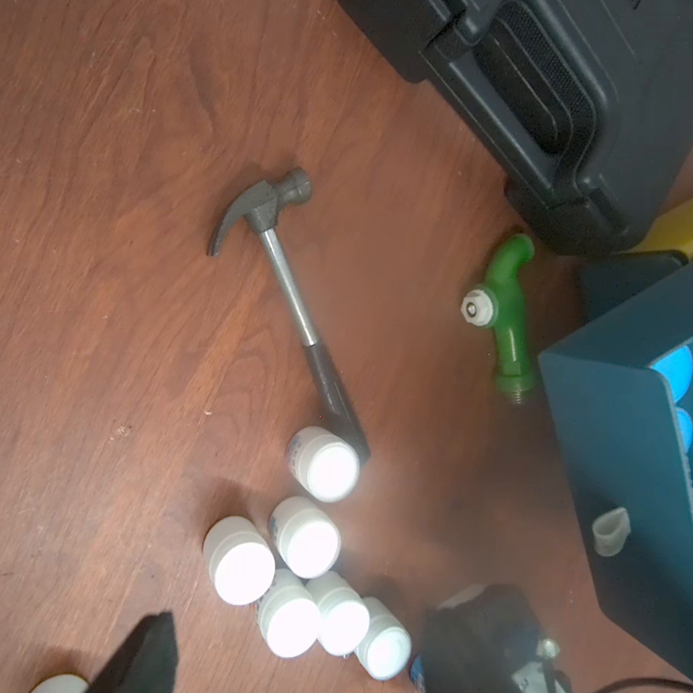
What is the full left/right, up/down, forward/back move of the jaws toward the black case at (576, 29)?
Right 147 millimeters; up 119 millimeters; forward 240 millimeters.
left or right to line up w/ the hammer at (259, 203)?
Left.
How far ahead of your fingertips is the hammer at (259, 203), counting only the way the gripper faces?
199 millimeters.
In the image seen by the wrist camera, must the arm shift upward or downward to aim at the hammer at (259, 203)?
Up.
